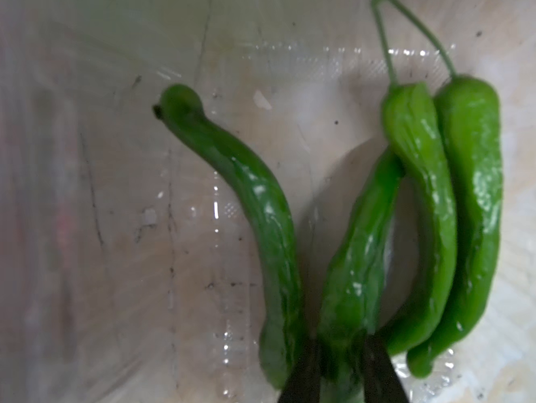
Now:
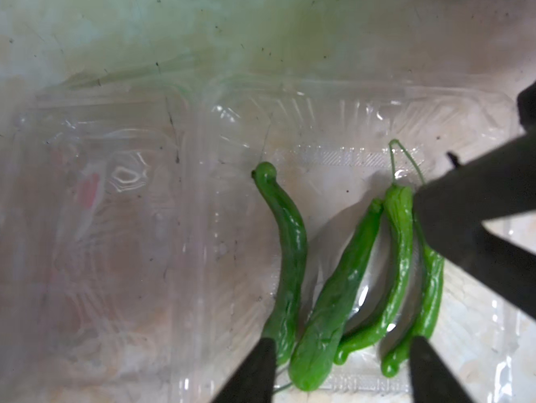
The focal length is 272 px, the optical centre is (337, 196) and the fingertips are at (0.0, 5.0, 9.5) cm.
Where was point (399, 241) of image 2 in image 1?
[429, 192]
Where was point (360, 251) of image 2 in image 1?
[375, 208]
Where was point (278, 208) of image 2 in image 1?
[223, 162]
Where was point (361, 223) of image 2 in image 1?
[373, 173]
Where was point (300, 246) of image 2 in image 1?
[274, 213]
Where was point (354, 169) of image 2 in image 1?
[345, 85]
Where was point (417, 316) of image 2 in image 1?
[460, 293]
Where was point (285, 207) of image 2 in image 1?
[233, 155]
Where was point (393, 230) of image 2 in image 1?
[413, 178]
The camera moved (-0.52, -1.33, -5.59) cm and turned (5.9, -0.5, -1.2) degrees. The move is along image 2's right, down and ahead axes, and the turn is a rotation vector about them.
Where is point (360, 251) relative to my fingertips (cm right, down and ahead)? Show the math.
In image 1: (375, 208)
Lens distortion: small, but non-square pixels can throw off triangulation
Depth ≈ 14.7 cm
Right of the camera ≈ 1.2 cm
Down from the camera ≈ 2.7 cm
From the fingertips = (right, down, depth) - fingertips = (1.2, 2.7, 14.7) - (0.0, 5.0, 9.5) = (1.2, -2.3, 5.2) cm
Between the fingers? no
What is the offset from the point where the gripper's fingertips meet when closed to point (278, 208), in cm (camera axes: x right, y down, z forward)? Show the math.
In image 1: (223, 162)
Lens distortion: small
Corrected for the turn = (223, 162) rotated by (-5.9, 0.5, 1.2) degrees = (227, 188)
Shift in x = 227 - 278 = -51 px
Pixels from centre = 227 - 337 = -110 px
Depth = (focal length · move right - pixels from centre · move ahead) / shift = (272 · (-0.52) - (-110) · (-5.59)) / (-51) = (-141.44 - 614.9) / (-51) = -756.34 / (-51) = 14.8 cm
Right of the camera = (x - centre x) · depth / focal length = (278 - 337) · 14.8 / 272 = -3.2 cm
Down from the camera = (y - centre y) · depth / focal length = (208 - 196) · 14.8 / 272 = 0.7 cm
From the fingertips = (right, down, depth) - fingertips = (-3.2, 0.7, 14.8) - (0.0, 5.0, 9.5) = (-3.2, -4.3, 5.3) cm
Between the fingers? no
